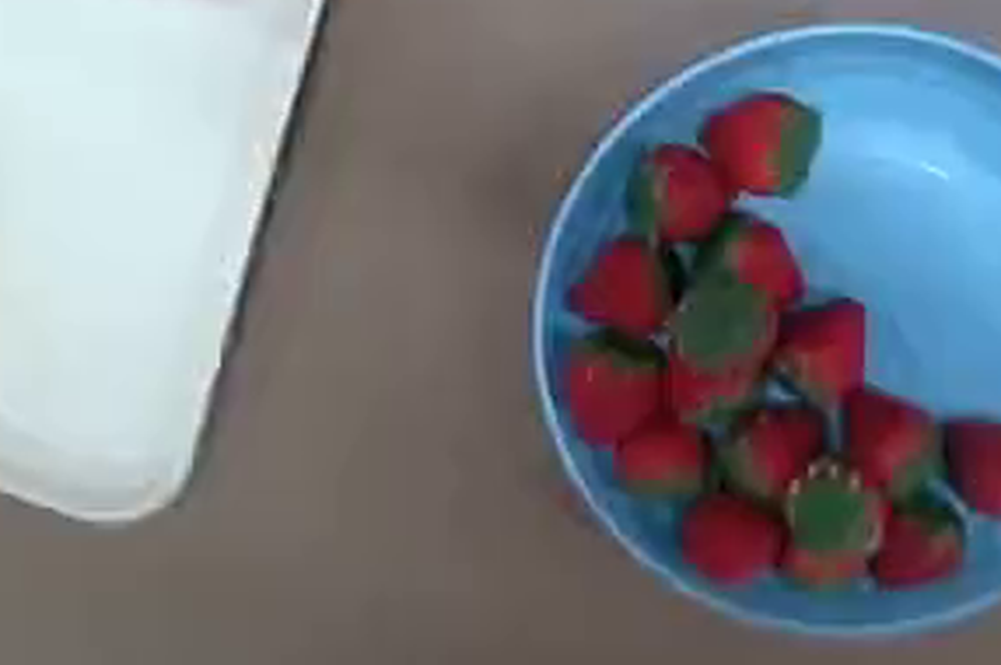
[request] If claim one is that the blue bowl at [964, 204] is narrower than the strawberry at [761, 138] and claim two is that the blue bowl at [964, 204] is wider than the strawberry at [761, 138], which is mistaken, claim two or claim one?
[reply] claim one
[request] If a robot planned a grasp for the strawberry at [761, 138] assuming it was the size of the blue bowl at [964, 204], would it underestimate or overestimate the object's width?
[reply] overestimate
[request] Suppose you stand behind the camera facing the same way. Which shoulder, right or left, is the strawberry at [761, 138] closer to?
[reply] right
